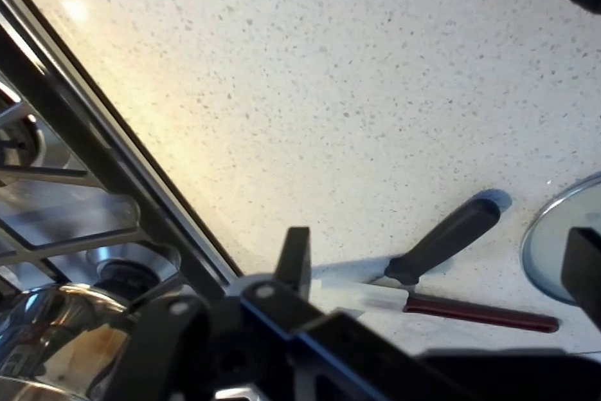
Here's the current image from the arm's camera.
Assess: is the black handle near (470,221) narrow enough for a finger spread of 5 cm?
yes

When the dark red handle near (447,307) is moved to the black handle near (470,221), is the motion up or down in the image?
up

